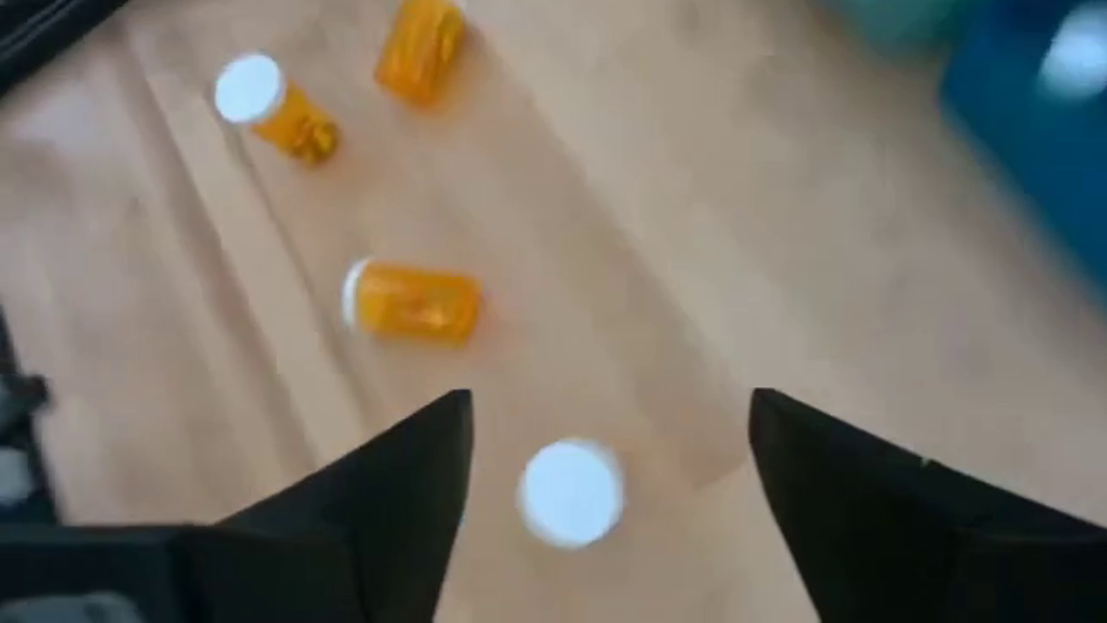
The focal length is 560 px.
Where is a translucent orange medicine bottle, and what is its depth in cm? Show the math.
Position in the image: (405, 301)
Edges: (342, 291), (477, 314)
Size in the image = √((477 − 342)² + (314 − 291)²) = 137 px
Physical size ≈ 7.7 cm
Depth = focal length × physical size ÷ size in the image = 560 × 7.7 ÷ 137 = 31.5 cm
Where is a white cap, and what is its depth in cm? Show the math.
Position in the image: (251, 85)
Edges: (218, 108), (281, 70)
Size in the image = √((281 − 218)² + (108 − 70)²) = 74 px
Physical size ≈ 4.4 cm
Depth = focal length × physical size ÷ size in the image = 560 × 4.4 ÷ 74 = 33.3 cm
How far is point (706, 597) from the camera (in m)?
0.28
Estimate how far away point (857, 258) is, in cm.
30.0
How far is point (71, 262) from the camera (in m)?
0.42
